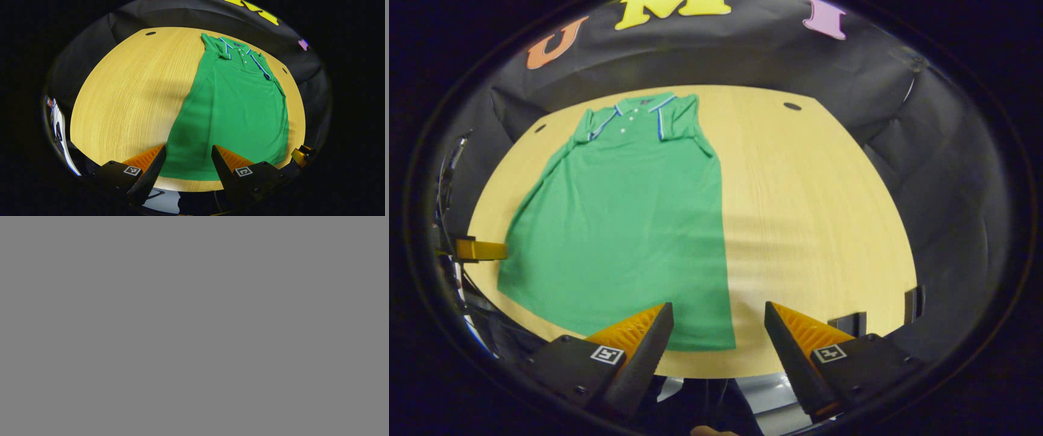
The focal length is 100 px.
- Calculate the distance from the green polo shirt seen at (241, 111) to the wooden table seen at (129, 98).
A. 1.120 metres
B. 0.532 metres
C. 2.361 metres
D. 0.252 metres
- D. 0.252 metres
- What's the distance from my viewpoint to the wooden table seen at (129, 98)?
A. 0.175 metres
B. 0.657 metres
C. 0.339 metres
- A. 0.175 metres
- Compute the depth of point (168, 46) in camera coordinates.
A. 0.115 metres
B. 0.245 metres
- B. 0.245 metres
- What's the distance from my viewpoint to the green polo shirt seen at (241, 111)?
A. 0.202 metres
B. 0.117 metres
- A. 0.202 metres
